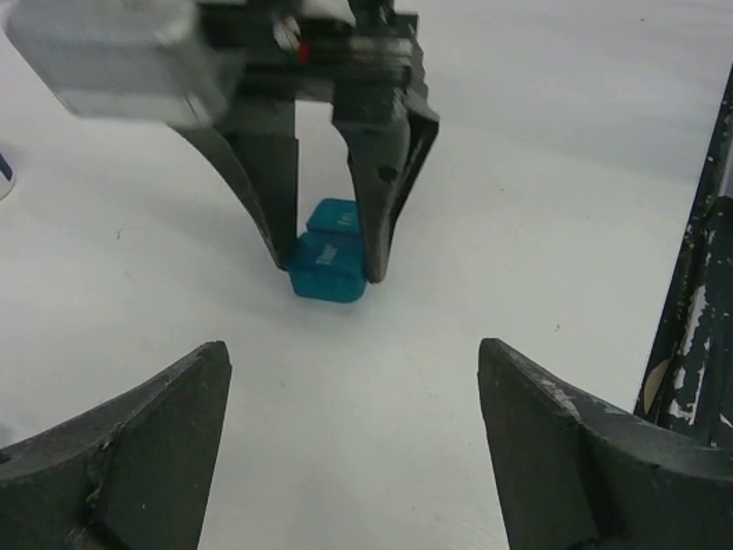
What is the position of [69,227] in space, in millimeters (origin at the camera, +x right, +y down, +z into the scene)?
(-193, -31, 347)

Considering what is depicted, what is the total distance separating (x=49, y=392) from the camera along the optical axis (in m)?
0.268

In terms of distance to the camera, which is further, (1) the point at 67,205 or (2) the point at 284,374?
(1) the point at 67,205

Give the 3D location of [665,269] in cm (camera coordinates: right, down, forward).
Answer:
(16.4, -0.3, 29.6)

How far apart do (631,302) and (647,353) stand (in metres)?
0.031

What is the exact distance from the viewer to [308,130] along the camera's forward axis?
1.304 feet

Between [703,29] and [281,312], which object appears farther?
[703,29]

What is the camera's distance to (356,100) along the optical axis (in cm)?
15.6

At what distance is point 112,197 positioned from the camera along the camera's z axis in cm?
36.3

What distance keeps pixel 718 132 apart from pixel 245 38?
37.4 cm

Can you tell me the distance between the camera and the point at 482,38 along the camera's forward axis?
0.471 metres

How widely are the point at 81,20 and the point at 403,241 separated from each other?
0.768 ft

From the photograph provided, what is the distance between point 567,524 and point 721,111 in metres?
0.404

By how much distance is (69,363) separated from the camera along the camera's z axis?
279mm

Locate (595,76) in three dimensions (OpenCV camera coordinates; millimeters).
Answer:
(178, -154, 422)

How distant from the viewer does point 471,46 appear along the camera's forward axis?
463mm

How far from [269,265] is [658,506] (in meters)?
0.272

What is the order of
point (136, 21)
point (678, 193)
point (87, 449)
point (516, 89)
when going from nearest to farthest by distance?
point (87, 449) < point (136, 21) < point (678, 193) < point (516, 89)

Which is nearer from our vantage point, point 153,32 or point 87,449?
point 87,449

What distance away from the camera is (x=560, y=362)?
26.3 cm

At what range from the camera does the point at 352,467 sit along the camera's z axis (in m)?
0.235

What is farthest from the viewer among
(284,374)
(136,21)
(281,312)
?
(281,312)

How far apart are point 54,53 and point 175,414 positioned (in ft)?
0.252
